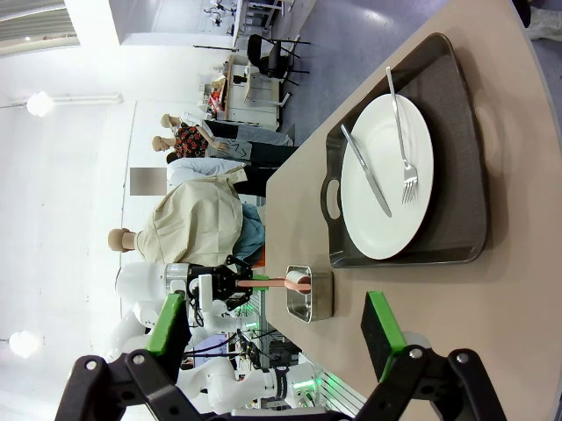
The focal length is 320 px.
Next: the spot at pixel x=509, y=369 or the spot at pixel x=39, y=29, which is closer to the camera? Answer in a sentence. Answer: The spot at pixel x=509, y=369 is nearer the lens.
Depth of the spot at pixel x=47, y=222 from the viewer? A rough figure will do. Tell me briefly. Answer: About 3.9 meters from the camera.
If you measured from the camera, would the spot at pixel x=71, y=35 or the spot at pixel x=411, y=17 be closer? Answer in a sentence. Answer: The spot at pixel x=411, y=17 is closest.
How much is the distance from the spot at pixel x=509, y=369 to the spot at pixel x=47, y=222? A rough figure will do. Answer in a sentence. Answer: The distance is about 5.3 meters.
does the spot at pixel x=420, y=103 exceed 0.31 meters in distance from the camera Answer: Yes.
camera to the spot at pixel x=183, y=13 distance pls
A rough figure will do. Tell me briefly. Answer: Somewhere near 4.0 meters.
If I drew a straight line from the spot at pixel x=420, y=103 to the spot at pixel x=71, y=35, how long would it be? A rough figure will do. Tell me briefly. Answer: roughly 5.0 meters
